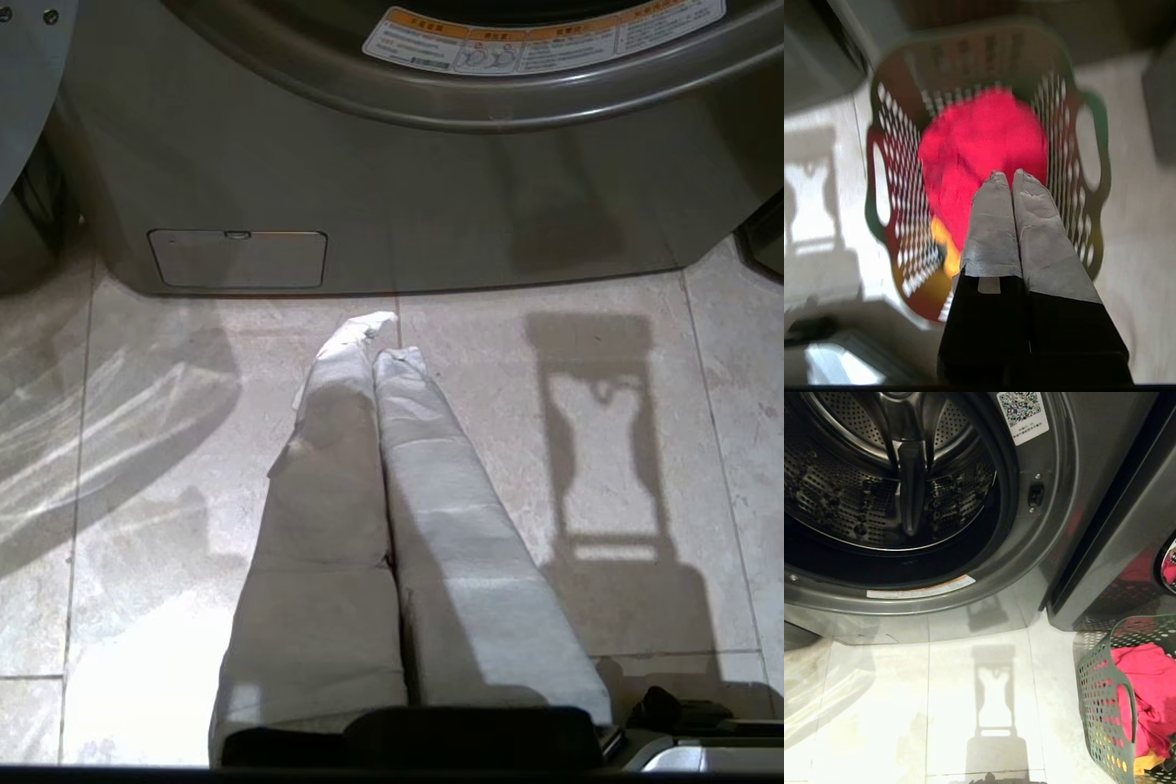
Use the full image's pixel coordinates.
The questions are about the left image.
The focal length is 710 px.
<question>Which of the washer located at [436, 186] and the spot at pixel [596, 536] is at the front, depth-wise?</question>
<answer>The washer located at [436, 186]</answer>
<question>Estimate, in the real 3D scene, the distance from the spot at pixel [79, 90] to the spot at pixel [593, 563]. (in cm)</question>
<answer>61.3cm</answer>
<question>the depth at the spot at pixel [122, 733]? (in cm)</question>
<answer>61.0cm</answer>
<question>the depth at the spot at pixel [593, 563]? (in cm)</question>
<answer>72.8cm</answer>
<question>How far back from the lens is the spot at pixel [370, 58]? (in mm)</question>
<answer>493mm</answer>
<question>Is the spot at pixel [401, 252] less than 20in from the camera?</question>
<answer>No</answer>
